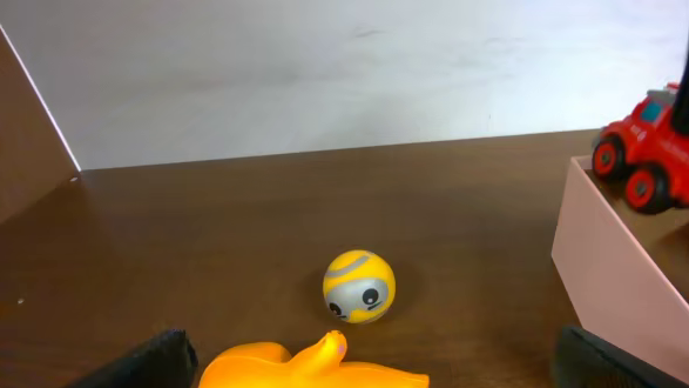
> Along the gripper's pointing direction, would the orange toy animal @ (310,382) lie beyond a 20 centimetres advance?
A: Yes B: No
B
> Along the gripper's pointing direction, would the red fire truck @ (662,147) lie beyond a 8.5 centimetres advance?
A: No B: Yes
B
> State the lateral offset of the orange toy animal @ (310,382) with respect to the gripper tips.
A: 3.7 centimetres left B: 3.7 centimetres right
A
